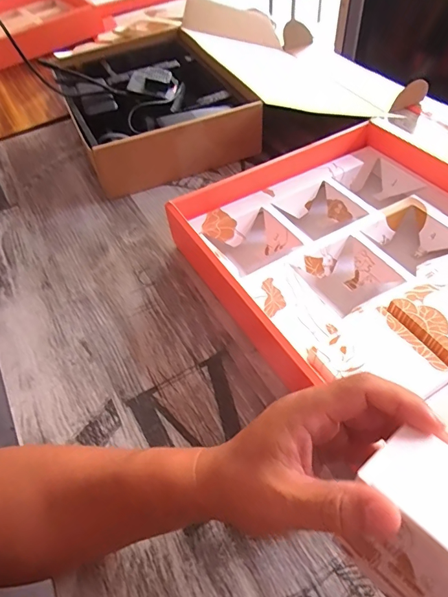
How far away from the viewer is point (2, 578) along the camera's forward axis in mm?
297

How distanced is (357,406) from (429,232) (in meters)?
0.344

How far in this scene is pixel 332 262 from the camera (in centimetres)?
47.7

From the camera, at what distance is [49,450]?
30.9 cm

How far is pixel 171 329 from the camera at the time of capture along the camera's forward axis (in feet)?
1.518

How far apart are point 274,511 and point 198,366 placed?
0.732ft

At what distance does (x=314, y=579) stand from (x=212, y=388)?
0.582 ft

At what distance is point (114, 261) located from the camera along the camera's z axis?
0.538 meters

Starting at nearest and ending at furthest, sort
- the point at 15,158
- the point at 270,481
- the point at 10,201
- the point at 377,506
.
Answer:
the point at 377,506, the point at 270,481, the point at 10,201, the point at 15,158

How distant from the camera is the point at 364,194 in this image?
1.902ft

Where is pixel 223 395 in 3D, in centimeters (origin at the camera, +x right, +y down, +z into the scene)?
(-0.1, 9.5, 40.9)

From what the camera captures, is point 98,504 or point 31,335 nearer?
point 98,504

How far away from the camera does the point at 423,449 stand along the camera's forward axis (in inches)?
8.65

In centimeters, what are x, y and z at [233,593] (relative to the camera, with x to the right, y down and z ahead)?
(0.7, 21.9, 30.7)

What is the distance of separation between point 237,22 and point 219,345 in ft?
2.612

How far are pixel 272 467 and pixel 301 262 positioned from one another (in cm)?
27.6

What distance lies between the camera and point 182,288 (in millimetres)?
499

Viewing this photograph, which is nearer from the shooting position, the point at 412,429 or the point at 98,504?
the point at 412,429

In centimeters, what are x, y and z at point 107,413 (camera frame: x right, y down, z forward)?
(-11.3, 11.2, 40.4)

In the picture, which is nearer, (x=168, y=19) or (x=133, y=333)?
(x=133, y=333)

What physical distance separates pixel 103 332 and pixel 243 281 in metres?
0.168

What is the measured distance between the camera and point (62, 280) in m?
0.519

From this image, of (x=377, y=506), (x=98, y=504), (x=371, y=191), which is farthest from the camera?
(x=371, y=191)
